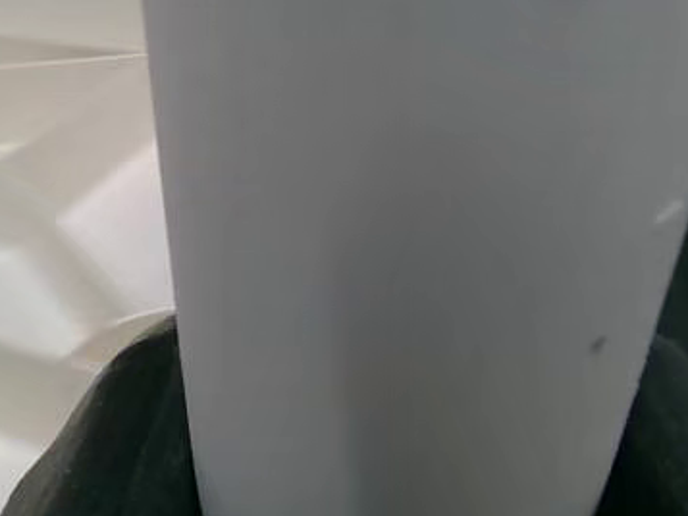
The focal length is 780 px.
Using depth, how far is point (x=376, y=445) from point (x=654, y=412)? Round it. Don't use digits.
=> One inch
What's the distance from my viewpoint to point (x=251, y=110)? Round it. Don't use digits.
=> Two inches
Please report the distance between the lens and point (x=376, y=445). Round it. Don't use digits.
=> Two inches
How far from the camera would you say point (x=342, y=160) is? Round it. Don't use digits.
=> Two inches
